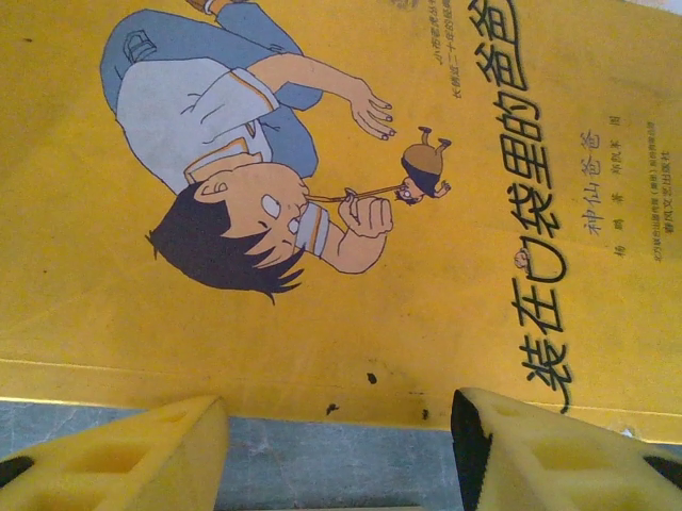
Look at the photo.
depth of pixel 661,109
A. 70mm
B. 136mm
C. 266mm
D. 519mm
B
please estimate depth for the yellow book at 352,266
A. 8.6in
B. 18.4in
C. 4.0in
C
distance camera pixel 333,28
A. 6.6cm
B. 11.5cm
B
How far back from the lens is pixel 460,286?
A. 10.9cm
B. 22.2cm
A
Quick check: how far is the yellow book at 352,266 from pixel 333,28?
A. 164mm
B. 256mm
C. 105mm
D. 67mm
D
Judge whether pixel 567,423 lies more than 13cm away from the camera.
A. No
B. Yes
A
